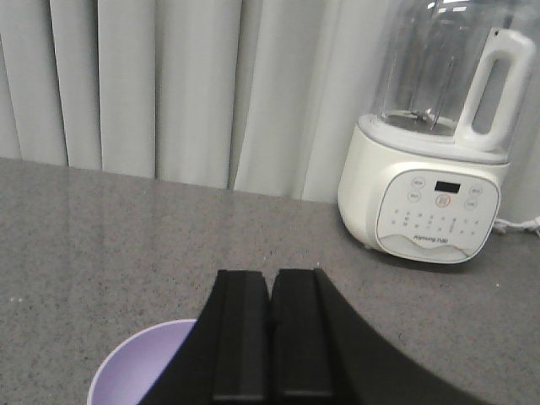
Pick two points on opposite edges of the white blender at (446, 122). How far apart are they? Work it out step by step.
Real size: about 19.5 cm
Opposite edges: (374, 105), (511, 139)
Size in the image = sqrt((511 - 374)^2 + (139 - 105)^2) = 141 px
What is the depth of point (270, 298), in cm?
10.9
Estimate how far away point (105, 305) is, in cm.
44.3
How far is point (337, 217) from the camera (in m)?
0.706
